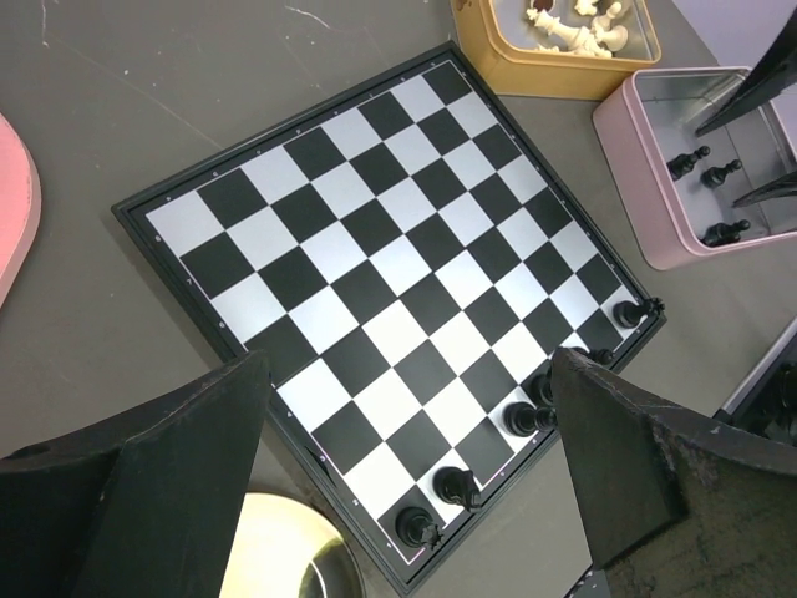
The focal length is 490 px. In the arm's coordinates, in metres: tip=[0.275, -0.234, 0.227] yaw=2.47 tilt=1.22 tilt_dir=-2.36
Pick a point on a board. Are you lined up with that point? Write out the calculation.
Board: at (389, 242)
Where the gripper would land if lowered vertically: (325, 416)
Offset right in the image ≈ 0.039 m
Offset up in the image ≈ 0.127 m
Image right, in the arm's axes = (cos(yaw), sin(yaw)) = (cos(2.47), sin(2.47)) = (-0.783, 0.622)
Image up, in the arm's axes = (-sin(yaw), cos(yaw)) = (-0.622, -0.783)
Move = offset right · image right + offset up · image up = 0.039 · (-0.783, 0.622) + 0.127 · (-0.622, -0.783) = (-0.110, -0.075) m
New position = tip + move = (0.275, -0.234) + (-0.110, -0.075) = (0.165, -0.309) m
Length of the move = √((-0.110)² + (-0.075)²) = 0.133 m
Lined up (within 0.02 m)? 0.133 ≥ 0.02, so no
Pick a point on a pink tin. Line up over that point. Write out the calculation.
Pink tin: at (645, 123)
Where the gripper would land if lowered vertically: (325, 416)
Offset right in the image ≈ 0.263 m
Offset up in the image ≈ 0.259 m
Image right, in the arm's axes = (cos(yaw), sin(yaw)) = (cos(2.47), sin(2.47)) = (-0.783, 0.622)
Image up, in the arm's axes = (-sin(yaw), cos(yaw)) = (-0.622, -0.783)
Move = offset right · image right + offset up · image up = 0.263 · (-0.783, 0.622) + 0.259 · (-0.622, -0.783) = (-0.367, -0.039) m
New position = tip + move = (0.275, -0.234) + (-0.367, -0.039) = (-0.092, -0.273) m
Length of the move = √((-0.367)² + (-0.039)²) = 0.369 m
Lined up to begin with (within 0.02 m)? 0.369 ≥ 0.02, so no
